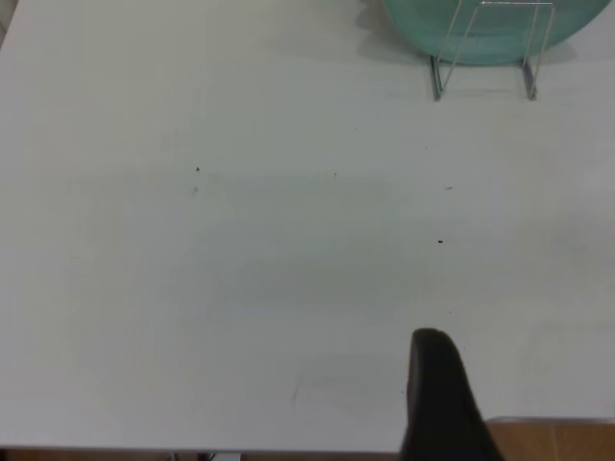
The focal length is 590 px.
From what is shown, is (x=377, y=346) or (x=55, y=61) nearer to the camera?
(x=377, y=346)

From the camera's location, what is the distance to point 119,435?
0.411m

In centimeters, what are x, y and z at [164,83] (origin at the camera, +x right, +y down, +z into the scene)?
(-13.7, -14.2, 54.4)

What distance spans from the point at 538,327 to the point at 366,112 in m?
0.230

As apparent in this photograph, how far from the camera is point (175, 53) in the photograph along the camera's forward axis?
0.559 meters

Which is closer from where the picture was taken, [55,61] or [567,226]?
[567,226]

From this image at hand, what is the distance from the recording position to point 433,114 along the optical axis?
52.1 cm

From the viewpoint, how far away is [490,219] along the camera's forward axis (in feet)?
1.558

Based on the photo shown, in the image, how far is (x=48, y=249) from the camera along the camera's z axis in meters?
0.474

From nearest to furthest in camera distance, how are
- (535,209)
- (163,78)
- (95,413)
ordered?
(95,413) → (535,209) → (163,78)

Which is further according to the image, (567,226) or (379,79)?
(379,79)

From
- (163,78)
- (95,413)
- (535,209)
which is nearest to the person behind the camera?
(95,413)

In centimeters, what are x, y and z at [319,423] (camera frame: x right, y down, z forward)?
(0.4, 12.9, 41.0)

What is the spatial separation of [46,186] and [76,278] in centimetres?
9.2

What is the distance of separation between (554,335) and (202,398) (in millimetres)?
259

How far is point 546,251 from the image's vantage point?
0.461 meters

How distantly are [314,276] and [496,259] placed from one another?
14.2 cm

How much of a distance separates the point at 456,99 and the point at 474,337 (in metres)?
0.219

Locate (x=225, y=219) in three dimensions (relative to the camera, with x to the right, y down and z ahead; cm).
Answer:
(-7.3, -1.5, 48.2)

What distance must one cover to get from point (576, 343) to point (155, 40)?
453 millimetres

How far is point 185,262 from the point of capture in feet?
1.529

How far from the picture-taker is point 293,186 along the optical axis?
1.618 feet

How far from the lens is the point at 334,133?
516 mm
